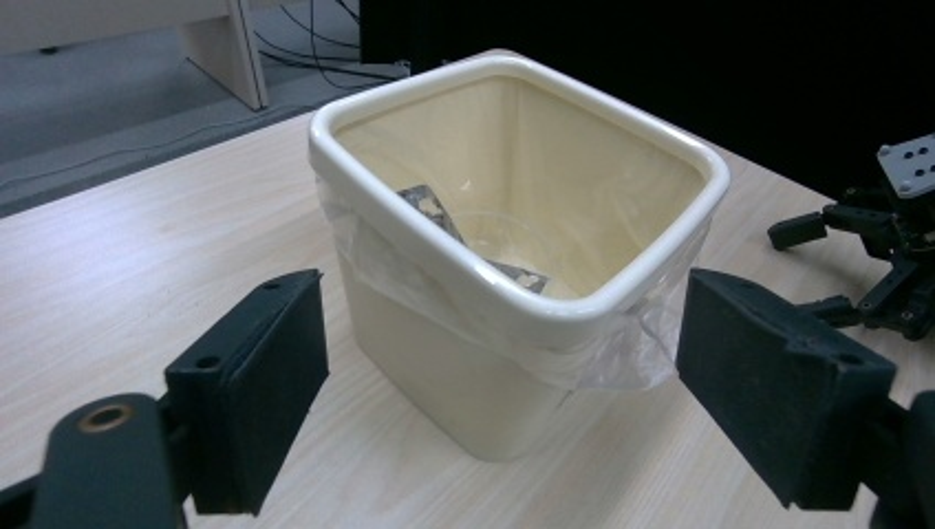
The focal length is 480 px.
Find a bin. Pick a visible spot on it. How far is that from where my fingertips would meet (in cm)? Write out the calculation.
Where the fingertips would meet: pixel (508, 296), depth ~ 11.4 cm
Bin: pixel (521, 199), depth ~ 34.2 cm
Ahead = object depth - fingertip depth = 34.2 - 11.4 = 22.8 cm
Right of the fingertips ~ 2.9 cm
Down from the fingertips ~ -5.4 cm
Total distance = sqrt(ahead**2 + right**2 + down**2) = sqrt(22.8**2 + 2.9**2 + (-5.4)**2) = 23.6 cm
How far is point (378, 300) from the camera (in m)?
0.244
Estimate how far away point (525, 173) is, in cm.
32.9
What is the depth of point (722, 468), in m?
0.280
